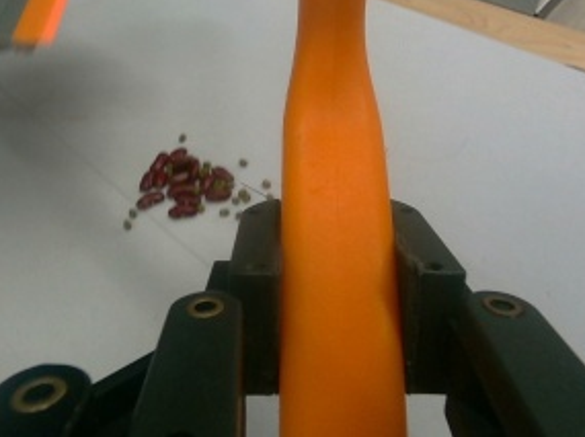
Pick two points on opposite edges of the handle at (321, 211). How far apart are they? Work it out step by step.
Actual size ≈ 2.2 cm
Endpoints: (282, 211), (391, 211)
Size in pixels = 391 - 282 = 109 px
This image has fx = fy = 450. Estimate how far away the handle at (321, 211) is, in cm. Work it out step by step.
Distance from the camera = focal length * actual size / size in pixels = 450 * 2.2 / 109 = 9.1 cm
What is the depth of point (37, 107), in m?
0.321
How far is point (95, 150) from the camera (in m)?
0.290
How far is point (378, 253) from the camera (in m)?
0.086
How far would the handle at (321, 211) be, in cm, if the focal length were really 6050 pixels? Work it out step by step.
Distance from the camera = focal length * actual size / size in pixels = 6050 * 2.2 / 109 = 122.1 cm
